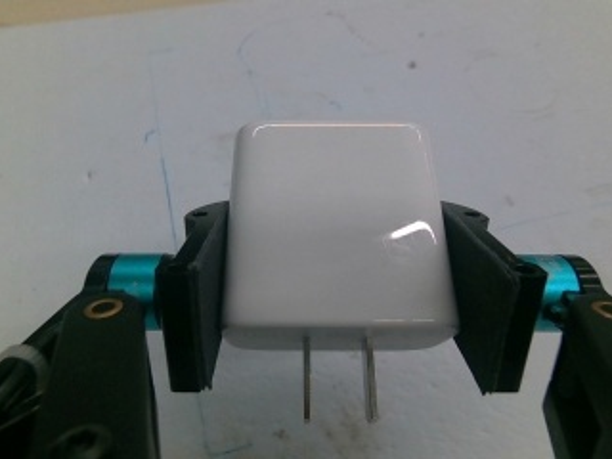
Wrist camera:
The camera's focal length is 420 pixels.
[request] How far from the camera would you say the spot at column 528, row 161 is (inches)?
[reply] 8.4 in
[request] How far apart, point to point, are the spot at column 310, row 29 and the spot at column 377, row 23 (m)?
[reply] 0.047 m
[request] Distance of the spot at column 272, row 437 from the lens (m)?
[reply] 0.134 m
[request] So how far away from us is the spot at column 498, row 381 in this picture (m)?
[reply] 0.077 m
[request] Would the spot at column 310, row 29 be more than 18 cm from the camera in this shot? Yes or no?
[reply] yes
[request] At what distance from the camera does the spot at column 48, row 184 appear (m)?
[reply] 0.192 m
